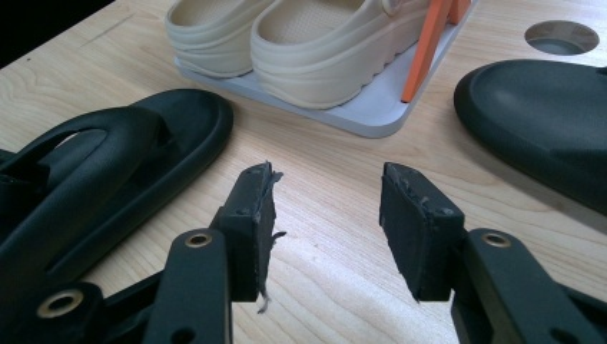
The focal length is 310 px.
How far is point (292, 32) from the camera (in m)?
0.246
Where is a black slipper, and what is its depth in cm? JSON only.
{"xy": [85, 187], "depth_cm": 17.0}
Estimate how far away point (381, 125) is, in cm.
21.6
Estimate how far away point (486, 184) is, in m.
0.190
